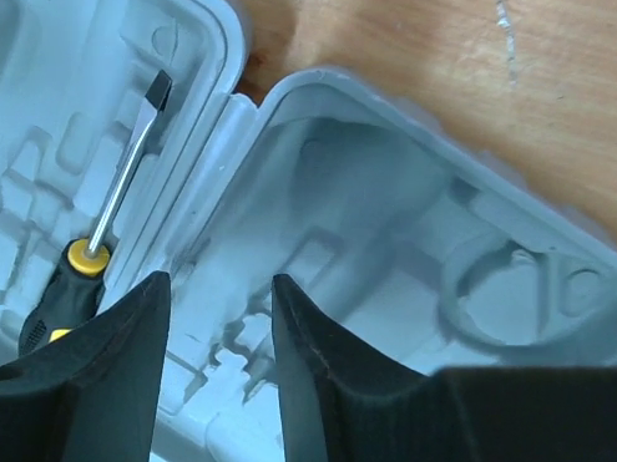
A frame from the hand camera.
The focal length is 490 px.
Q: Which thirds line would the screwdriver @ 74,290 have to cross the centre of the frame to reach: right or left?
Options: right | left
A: right
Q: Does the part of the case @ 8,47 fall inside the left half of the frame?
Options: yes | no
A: yes
